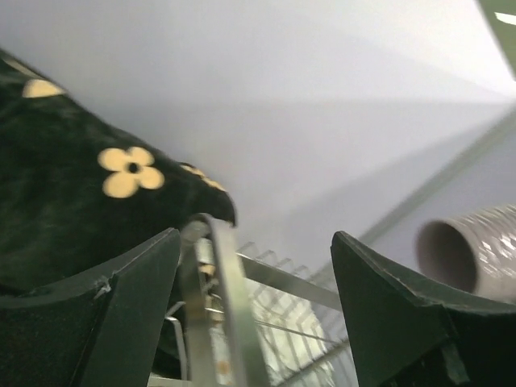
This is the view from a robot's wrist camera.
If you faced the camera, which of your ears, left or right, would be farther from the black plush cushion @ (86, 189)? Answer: Left
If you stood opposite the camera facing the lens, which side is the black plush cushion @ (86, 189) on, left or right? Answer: Right
